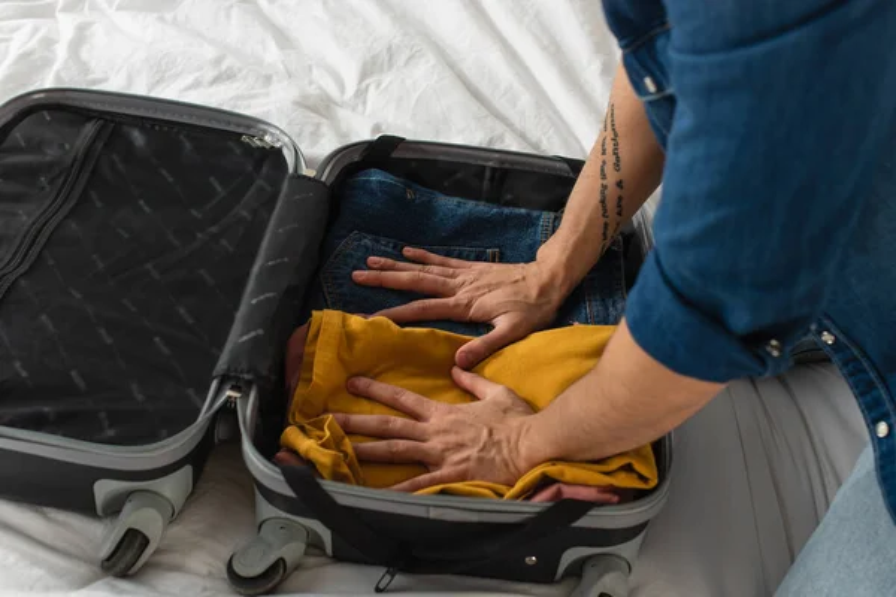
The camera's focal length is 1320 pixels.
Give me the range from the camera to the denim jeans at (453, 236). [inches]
52.1in from the camera.
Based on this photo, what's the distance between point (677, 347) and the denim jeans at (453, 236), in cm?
It's about 47.2cm.
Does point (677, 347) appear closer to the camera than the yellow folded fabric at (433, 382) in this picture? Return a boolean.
true
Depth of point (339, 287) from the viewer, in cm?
Depth: 126.2cm.
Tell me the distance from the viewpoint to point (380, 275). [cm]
The camera is 125.4cm from point (380, 275).
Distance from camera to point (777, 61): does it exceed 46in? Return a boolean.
false
